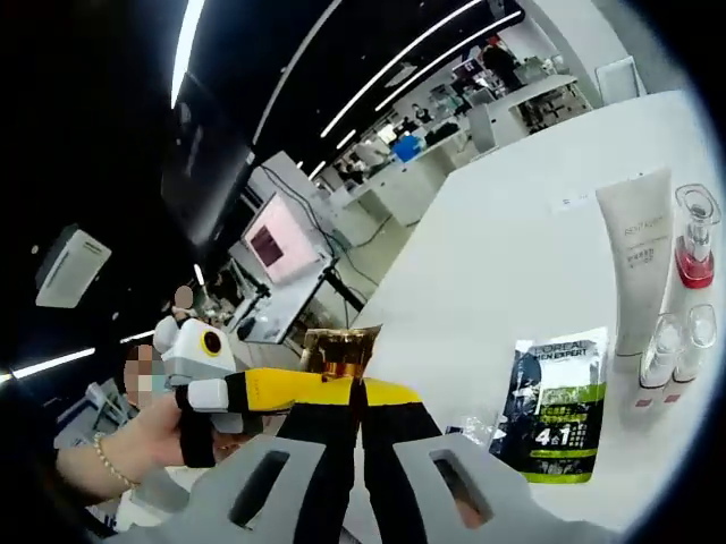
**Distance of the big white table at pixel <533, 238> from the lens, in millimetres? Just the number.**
336

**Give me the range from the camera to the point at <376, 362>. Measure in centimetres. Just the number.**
41.4

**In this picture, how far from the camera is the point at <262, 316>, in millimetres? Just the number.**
728

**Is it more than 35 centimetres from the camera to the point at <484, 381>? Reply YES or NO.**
NO.

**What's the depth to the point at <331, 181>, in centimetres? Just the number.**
523.3

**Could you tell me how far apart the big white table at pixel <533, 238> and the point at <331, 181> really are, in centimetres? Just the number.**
538.5

